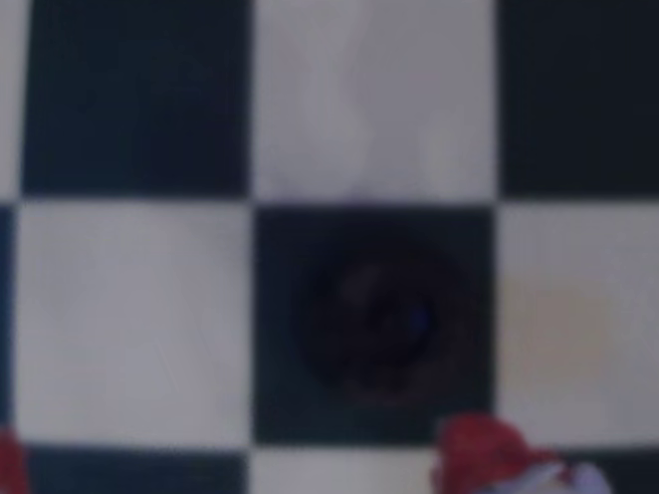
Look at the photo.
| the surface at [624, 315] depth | 19 centimeters |
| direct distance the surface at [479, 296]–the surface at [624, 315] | 2 centimeters |
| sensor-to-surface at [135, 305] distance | 19 centimeters |
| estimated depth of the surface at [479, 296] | 19 centimeters |
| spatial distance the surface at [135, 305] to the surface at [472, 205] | 5 centimeters |
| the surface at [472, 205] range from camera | 19 centimeters |
